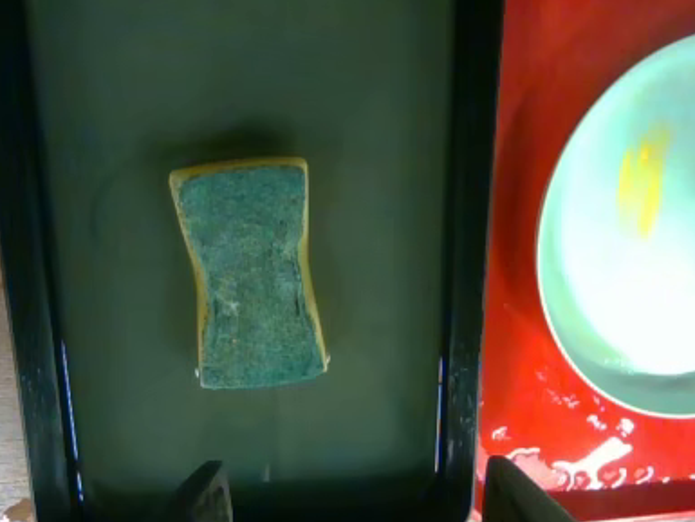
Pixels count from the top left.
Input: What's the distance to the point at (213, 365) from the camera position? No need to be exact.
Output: 246mm
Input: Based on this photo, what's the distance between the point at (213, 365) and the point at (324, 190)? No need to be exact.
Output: 90mm
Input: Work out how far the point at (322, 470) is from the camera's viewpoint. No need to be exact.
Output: 290mm
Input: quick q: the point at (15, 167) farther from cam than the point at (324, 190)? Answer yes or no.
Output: no
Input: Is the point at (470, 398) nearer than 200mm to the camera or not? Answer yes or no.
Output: no
